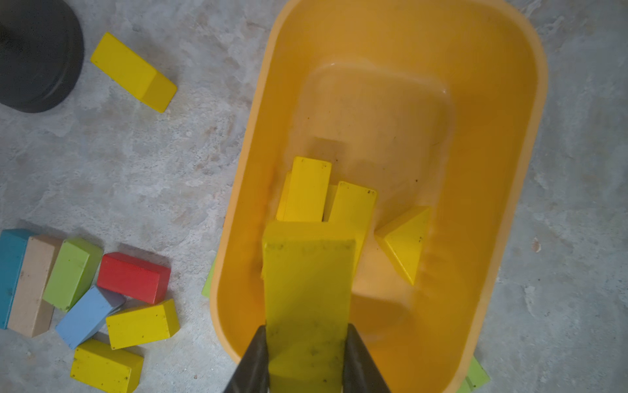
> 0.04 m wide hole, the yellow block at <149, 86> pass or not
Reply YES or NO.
YES
